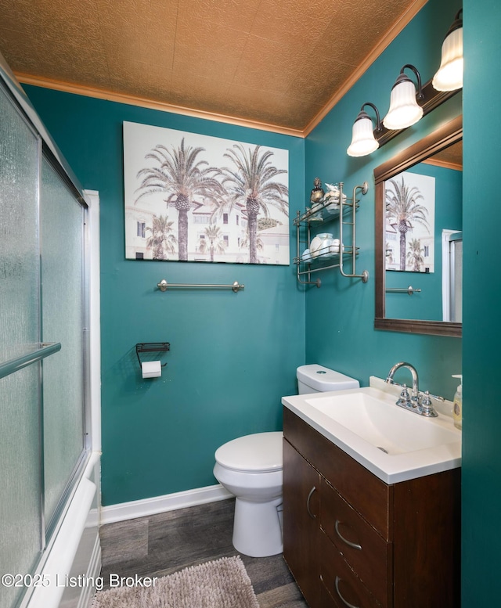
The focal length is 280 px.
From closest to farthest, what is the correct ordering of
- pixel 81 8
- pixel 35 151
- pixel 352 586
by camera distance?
pixel 352 586
pixel 35 151
pixel 81 8

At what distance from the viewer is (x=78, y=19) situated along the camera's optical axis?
1.24m

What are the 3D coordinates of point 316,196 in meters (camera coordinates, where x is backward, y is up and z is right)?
(-1.69, 0.65, 0.40)

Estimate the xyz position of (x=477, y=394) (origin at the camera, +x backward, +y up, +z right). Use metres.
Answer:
(-0.68, -0.22, 0.55)

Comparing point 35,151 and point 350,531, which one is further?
point 35,151

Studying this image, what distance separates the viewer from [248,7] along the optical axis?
3.89 feet

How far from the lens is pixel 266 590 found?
1240 millimetres

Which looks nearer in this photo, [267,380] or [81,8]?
[81,8]

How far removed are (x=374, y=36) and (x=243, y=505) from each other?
7.81 feet

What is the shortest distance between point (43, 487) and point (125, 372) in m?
0.74

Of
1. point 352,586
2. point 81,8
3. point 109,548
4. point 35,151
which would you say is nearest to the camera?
point 352,586

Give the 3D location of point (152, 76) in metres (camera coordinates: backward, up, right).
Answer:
(-1.56, 1.27, -0.55)

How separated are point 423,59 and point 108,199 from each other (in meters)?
1.69

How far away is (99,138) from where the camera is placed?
5.49ft

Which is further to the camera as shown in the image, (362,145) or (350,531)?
(362,145)

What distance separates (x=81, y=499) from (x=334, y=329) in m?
1.53

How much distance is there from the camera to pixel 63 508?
114 centimetres

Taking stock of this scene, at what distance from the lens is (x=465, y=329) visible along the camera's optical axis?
0.72 meters

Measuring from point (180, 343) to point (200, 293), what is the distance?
344 millimetres

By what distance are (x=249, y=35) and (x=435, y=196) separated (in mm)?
1132

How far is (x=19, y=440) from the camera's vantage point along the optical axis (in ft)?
2.93

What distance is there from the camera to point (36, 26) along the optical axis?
1273 millimetres

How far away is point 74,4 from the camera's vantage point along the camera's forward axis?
3.86ft
